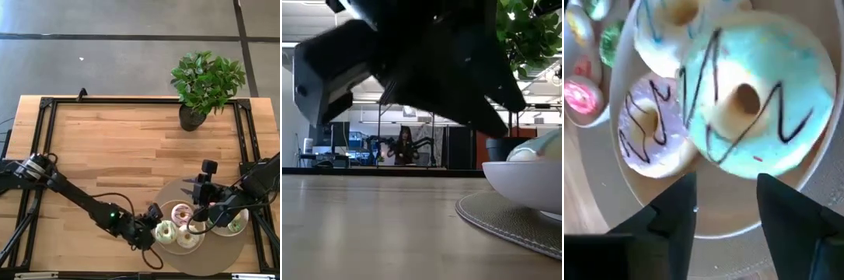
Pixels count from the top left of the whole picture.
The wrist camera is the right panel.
1. Estimate depth: the lilac donut at 649,127. No need to be exact.
The lilac donut at 649,127 lies at roughly 196 millimeters from the camera.
2. Give me the depth of the large donut at 754,101. No need to be exact.
The scene depth at the large donut at 754,101 is 128 millimeters.
3. Please verify whether the lens is less than 80 millimeters from the white donut at 666,19. (yes/no)
No.
